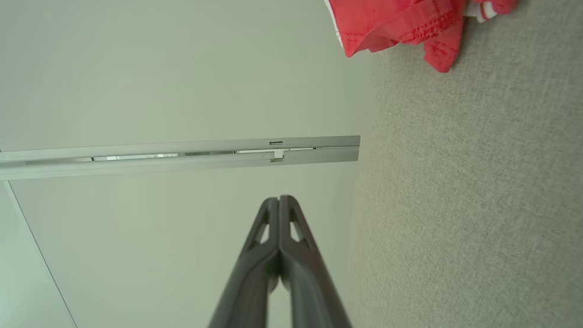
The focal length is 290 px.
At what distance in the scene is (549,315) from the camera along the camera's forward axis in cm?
12.9

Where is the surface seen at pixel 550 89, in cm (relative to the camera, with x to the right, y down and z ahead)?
(10.4, -3.0, 12.3)

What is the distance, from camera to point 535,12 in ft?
0.416

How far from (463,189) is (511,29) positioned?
0.083m

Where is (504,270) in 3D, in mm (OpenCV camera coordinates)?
(108, 54, 150)

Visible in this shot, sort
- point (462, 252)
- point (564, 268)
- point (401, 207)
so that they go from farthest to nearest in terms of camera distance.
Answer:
point (401, 207), point (462, 252), point (564, 268)

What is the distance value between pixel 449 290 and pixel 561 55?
143 mm

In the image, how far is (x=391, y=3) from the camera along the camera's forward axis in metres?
0.166

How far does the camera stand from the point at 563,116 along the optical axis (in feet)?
0.391

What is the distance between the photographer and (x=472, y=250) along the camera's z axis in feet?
0.558

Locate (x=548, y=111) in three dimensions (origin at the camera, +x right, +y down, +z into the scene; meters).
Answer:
(0.105, -0.021, 0.125)

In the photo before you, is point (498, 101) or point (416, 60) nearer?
point (498, 101)

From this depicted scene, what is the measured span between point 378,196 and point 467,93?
13.9 centimetres

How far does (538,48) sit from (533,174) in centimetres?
5.3

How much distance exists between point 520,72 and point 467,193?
0.068 meters

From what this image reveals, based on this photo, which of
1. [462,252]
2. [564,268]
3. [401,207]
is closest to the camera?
[564,268]

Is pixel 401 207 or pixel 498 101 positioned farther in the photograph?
pixel 401 207

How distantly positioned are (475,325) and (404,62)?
0.593 feet

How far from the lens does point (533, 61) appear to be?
0.424ft

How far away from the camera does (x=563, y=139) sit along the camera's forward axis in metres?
0.120

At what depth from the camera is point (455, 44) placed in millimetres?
171

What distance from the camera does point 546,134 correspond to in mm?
127

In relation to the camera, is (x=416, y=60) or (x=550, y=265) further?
(x=416, y=60)
